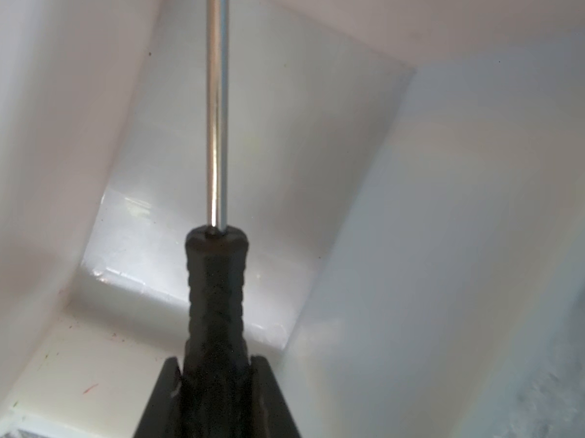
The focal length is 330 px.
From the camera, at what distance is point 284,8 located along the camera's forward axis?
0.402 ft

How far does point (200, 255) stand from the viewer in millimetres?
79

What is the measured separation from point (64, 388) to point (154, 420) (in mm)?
65

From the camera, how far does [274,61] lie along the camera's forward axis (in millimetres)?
127

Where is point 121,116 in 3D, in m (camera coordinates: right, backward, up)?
(-0.066, -0.113, 0.037)

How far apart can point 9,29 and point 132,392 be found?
11.8 centimetres

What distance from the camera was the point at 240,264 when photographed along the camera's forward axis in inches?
3.31

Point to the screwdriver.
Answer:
(217, 298)

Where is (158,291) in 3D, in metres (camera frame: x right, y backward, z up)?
(-0.060, -0.139, -0.030)

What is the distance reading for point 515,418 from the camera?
20.0 centimetres

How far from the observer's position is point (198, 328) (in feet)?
0.26

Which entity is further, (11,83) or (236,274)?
(236,274)

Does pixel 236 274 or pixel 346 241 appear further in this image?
pixel 346 241

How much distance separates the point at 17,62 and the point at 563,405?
0.27 metres

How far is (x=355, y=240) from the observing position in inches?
5.44

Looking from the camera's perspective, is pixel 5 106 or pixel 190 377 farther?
pixel 190 377

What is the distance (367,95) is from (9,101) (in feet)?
0.40

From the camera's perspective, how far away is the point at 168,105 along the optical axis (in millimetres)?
121

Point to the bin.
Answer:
(44, 106)
